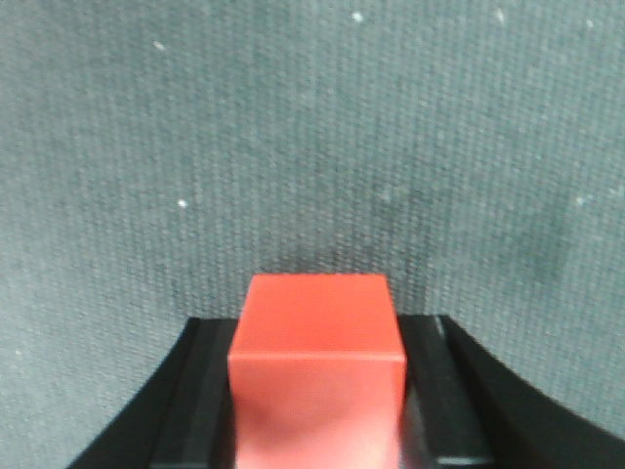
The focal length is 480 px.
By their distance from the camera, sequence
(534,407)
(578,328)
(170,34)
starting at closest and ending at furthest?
(534,407), (170,34), (578,328)

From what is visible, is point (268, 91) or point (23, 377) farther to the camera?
point (23, 377)

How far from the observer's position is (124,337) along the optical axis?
0.130 m

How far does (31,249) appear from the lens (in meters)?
0.122

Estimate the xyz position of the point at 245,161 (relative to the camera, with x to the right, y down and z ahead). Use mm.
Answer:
(-15, -13, 112)

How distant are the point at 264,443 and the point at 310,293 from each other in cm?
3.1

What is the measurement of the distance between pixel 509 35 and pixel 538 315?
0.068 meters

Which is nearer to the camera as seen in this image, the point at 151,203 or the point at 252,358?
the point at 252,358

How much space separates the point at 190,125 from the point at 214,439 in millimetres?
66

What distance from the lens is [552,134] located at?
10.8 centimetres

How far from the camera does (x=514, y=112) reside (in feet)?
0.351

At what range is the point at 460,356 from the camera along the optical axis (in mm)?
92

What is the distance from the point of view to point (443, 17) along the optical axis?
10.1cm

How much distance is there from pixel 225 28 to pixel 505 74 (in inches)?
2.38

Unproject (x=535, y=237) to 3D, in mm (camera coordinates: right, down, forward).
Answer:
(53, 5, 116)

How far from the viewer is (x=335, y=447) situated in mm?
93

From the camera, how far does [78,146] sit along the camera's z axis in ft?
0.369

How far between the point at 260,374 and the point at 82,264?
0.062 metres

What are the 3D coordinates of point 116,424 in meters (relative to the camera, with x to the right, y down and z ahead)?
(-0.031, 0.033, 0.077)

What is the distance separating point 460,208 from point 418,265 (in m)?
0.017

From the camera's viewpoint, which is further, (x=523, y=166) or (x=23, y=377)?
(x=23, y=377)

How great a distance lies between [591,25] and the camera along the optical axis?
10.1 cm

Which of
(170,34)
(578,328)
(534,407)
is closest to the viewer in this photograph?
(534,407)
